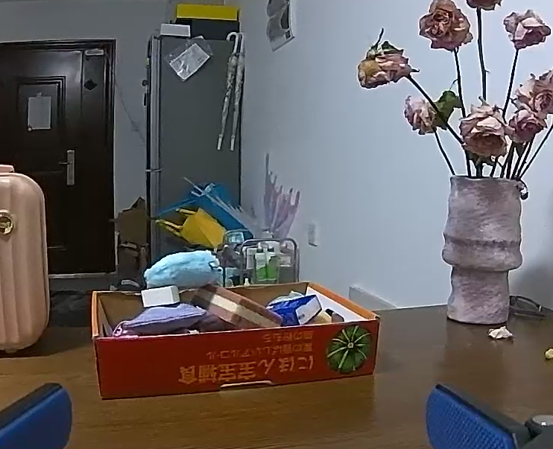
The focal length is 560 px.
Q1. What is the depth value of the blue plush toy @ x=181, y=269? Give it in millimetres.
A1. 632 mm.

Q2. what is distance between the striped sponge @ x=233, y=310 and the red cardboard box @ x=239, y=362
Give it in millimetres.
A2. 59 mm.

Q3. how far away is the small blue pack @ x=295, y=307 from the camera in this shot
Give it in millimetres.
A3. 670 mm.

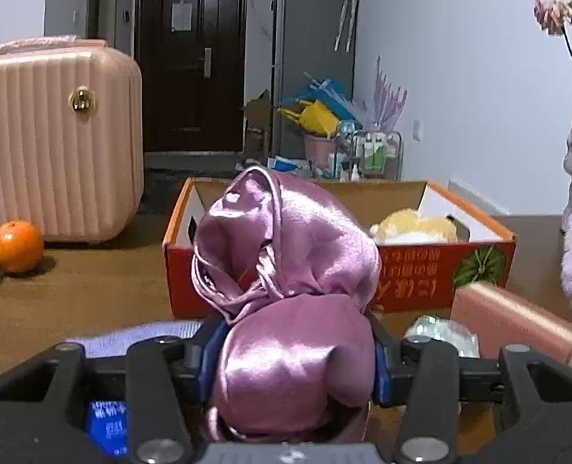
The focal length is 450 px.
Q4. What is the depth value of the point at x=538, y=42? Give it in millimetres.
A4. 1015 mm.

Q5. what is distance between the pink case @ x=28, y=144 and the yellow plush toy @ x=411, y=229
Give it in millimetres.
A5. 451 mm.

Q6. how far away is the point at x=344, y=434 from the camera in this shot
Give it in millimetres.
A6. 105 mm.

